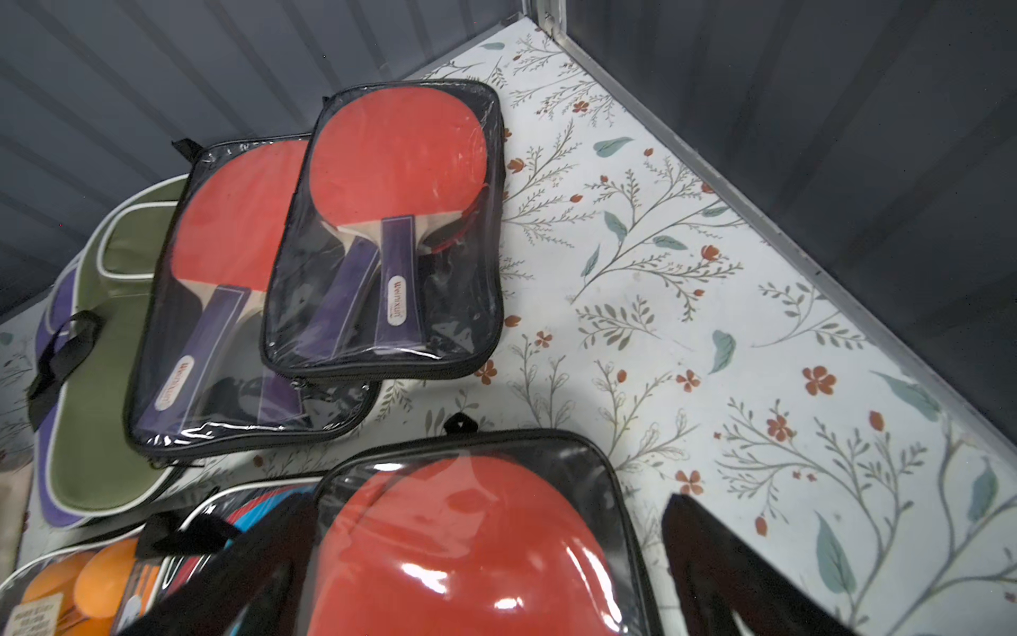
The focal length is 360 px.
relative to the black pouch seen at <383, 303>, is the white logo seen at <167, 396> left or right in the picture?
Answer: Left.
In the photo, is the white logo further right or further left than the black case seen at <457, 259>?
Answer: Left.
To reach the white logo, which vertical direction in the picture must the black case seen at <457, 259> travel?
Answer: Down.
